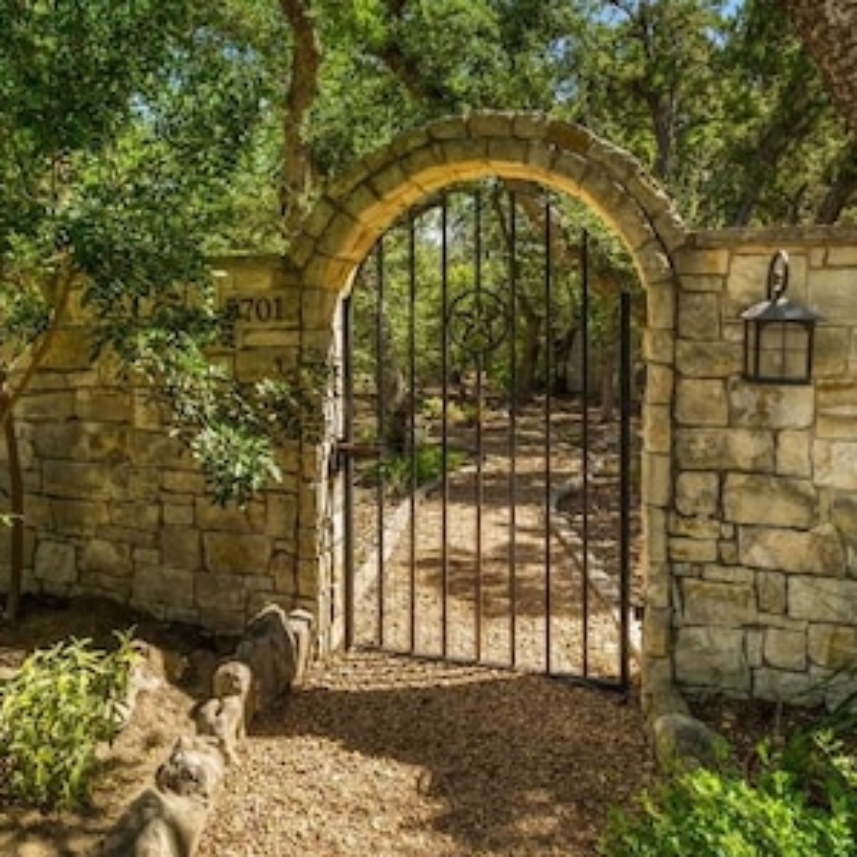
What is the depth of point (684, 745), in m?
3.102
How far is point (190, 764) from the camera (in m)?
2.928
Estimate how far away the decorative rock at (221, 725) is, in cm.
336.3
